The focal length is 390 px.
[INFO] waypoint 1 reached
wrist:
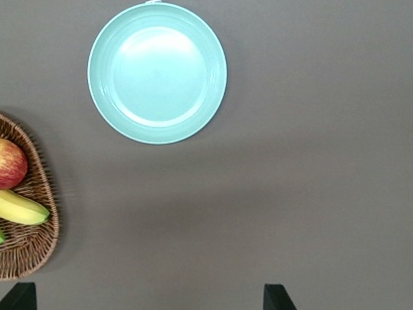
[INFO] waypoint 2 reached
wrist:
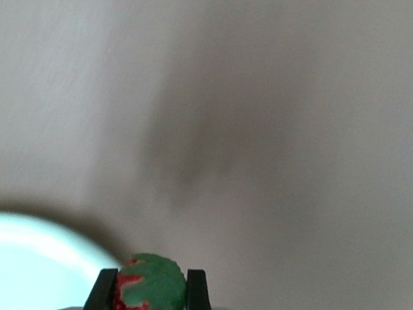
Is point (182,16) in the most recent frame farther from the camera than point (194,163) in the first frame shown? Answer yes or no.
no

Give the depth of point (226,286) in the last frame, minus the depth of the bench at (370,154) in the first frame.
-326 millimetres

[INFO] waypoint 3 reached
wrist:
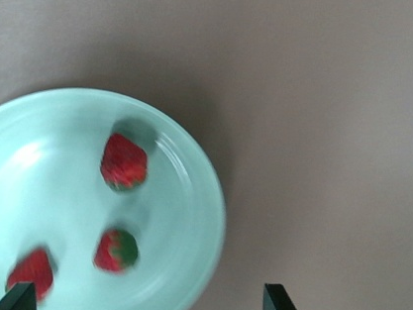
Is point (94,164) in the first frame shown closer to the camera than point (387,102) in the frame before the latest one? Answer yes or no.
no

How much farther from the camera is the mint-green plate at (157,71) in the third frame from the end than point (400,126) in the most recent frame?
233 millimetres

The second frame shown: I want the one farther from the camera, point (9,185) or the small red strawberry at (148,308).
point (9,185)

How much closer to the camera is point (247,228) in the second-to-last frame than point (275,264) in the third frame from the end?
366 millimetres

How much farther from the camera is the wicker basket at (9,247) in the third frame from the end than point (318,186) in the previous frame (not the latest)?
338 millimetres

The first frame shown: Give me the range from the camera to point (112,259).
about 620 millimetres

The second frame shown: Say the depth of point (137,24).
about 222 millimetres

